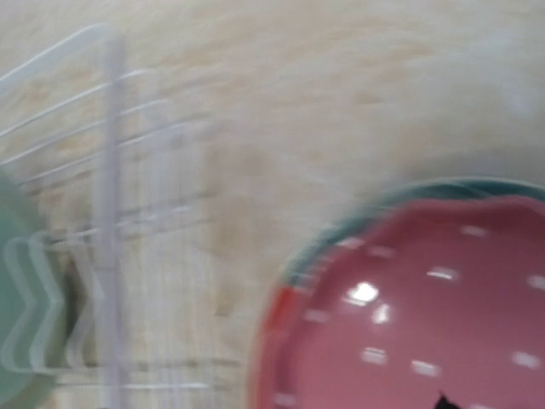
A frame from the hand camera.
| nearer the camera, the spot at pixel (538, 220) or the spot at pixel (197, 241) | the spot at pixel (538, 220) |
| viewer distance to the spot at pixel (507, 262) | 182 mm |
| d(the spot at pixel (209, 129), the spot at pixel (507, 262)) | 215 mm |
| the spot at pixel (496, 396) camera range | 171 mm |
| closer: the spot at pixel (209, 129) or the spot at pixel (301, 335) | the spot at pixel (301, 335) |
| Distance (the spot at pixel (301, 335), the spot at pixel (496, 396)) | 96 mm |
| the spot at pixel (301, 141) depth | 279 mm |
